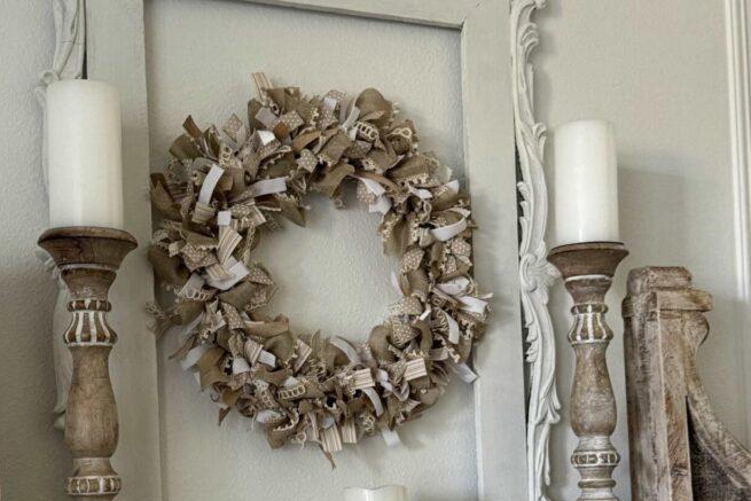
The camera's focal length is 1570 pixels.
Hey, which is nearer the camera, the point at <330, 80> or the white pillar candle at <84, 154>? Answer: white pillar candle at <84, 154>
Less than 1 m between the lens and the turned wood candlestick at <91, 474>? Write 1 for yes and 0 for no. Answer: 0
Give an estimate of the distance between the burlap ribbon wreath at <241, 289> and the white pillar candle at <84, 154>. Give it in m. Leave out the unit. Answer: 0.26
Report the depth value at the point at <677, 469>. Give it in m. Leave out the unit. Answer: 1.86
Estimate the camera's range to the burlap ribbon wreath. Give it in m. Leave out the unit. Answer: 1.77
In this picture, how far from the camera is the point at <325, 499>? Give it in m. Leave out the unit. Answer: 1.84
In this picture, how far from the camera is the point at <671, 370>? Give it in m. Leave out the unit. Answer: 1.87
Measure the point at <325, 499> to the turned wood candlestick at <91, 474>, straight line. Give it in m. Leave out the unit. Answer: 0.34
